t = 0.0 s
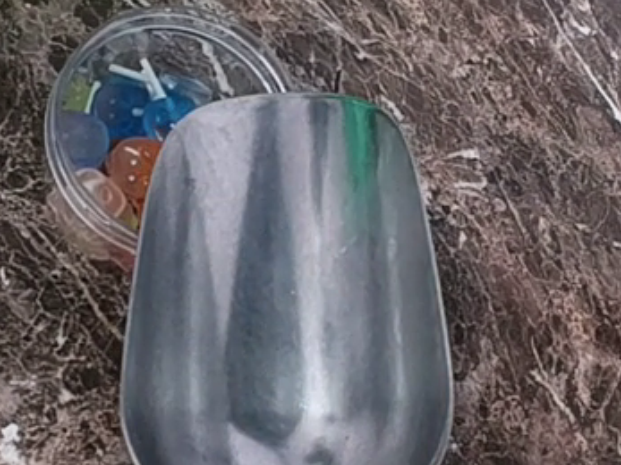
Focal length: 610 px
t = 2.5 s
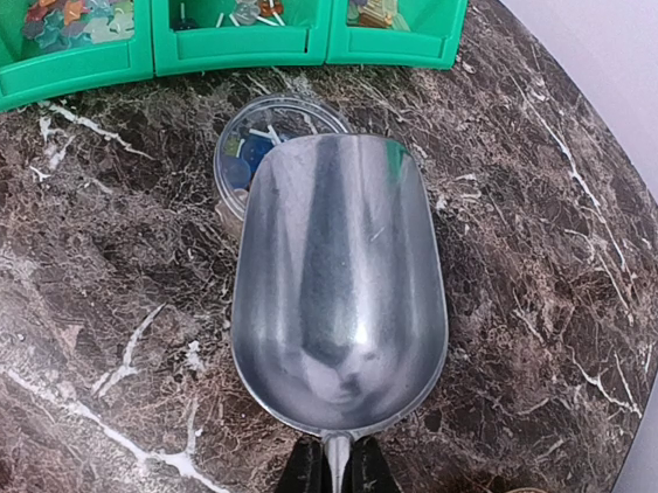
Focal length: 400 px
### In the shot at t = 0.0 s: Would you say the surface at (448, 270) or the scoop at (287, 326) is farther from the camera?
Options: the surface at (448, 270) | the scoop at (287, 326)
the surface at (448, 270)

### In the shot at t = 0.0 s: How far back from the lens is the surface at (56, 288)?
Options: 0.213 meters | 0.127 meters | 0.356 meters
0.213 meters

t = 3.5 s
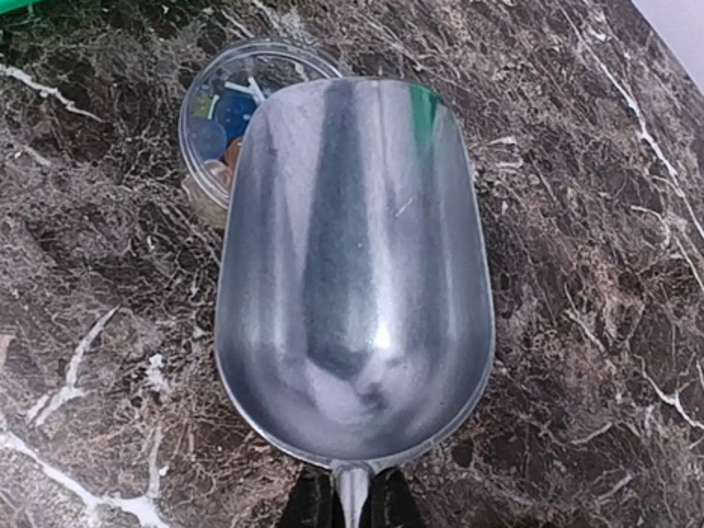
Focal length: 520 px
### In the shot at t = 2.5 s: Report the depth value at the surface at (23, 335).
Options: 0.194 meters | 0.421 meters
0.194 meters

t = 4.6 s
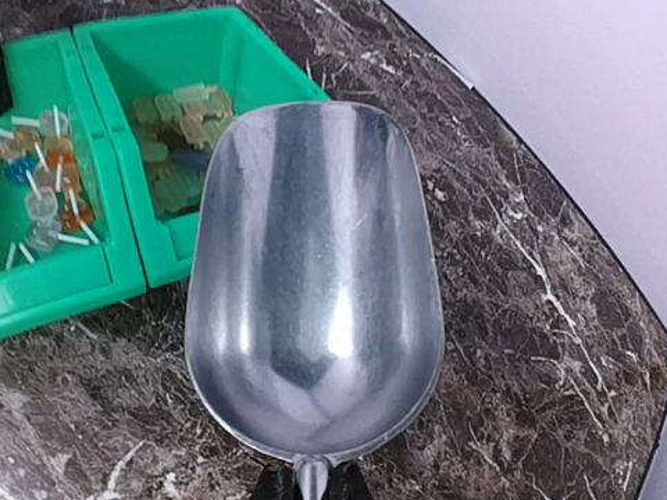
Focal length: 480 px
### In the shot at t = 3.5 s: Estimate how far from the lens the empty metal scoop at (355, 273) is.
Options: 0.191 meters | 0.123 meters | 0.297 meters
0.123 meters

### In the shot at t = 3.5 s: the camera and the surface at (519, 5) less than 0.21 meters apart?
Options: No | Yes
No

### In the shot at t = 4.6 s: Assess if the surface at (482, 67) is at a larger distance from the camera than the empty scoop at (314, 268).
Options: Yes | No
Yes

